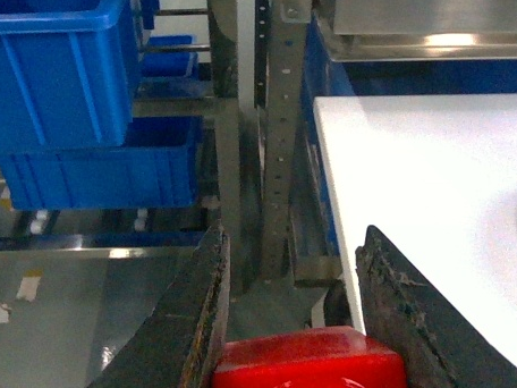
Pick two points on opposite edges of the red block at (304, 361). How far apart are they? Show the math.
Physical span ≈ 3.1 cm
Endpoints: (219, 361), (403, 361)
Span in the image = 403 − 219 = 184 px
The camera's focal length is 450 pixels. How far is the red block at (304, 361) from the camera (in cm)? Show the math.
Depth = focal length × physical span / span in the image = 450 × 3.1 / 184 = 7.6 cm
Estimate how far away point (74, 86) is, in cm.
48.4
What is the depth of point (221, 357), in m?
0.082
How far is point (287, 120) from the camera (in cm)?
75.4
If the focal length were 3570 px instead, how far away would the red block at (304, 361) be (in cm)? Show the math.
Depth = focal length × physical span / span in the image = 3570 × 3.1 / 184 = 60.1 cm
